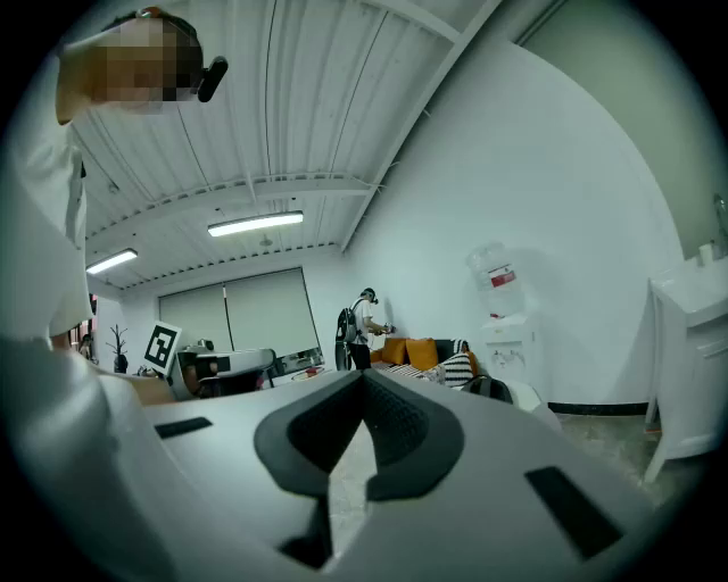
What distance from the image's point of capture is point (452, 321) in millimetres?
1607

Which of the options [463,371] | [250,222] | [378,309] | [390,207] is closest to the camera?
[463,371]

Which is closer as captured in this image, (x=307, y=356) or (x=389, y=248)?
(x=389, y=248)

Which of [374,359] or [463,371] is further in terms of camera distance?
[374,359]

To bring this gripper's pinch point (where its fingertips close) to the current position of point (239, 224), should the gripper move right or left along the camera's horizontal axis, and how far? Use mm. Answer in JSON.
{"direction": "left", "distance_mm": 1500}

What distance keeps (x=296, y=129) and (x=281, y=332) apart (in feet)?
11.811

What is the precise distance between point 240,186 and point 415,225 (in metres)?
2.187

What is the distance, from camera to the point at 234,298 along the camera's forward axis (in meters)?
3.327

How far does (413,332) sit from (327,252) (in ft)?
9.283

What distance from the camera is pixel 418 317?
212.8 cm

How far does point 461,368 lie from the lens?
4.016 feet

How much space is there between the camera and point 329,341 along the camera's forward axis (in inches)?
139.00

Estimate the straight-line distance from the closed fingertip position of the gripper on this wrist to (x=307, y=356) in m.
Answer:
3.916

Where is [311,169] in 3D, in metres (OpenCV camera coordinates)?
(-0.629, -1.405, 1.871)

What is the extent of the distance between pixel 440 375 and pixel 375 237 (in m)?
2.264

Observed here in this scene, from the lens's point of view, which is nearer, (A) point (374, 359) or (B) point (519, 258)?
(B) point (519, 258)

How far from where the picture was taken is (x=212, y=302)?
123.06 inches

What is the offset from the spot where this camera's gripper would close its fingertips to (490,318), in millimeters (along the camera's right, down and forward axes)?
(885, 202, 866)

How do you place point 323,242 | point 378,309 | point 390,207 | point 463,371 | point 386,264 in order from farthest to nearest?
point 323,242, point 378,309, point 386,264, point 390,207, point 463,371

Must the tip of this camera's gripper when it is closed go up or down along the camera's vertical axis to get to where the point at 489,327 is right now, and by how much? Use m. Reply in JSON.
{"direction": "down", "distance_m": 0.241}

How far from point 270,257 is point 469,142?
4.012 m

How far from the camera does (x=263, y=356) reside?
7.22 inches

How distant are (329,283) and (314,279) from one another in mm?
360

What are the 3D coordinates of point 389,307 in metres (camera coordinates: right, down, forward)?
(0.474, 0.436, 2.780)

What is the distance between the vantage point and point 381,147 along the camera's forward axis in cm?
176.1

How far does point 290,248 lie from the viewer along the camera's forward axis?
373.5cm

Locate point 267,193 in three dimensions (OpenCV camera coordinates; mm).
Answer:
(-1122, -1055, 1764)
